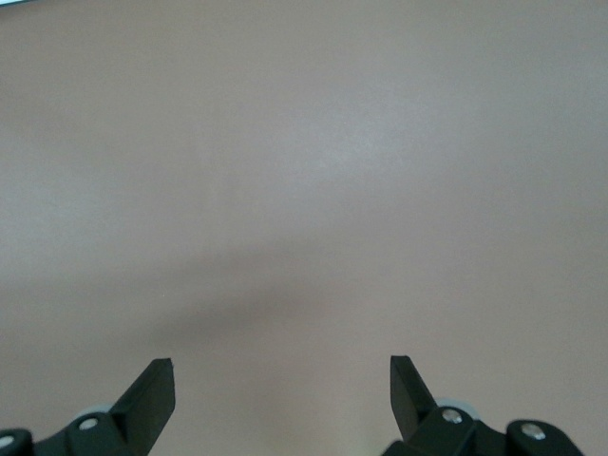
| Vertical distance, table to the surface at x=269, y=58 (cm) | 0.0 |
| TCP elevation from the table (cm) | 46.0 |
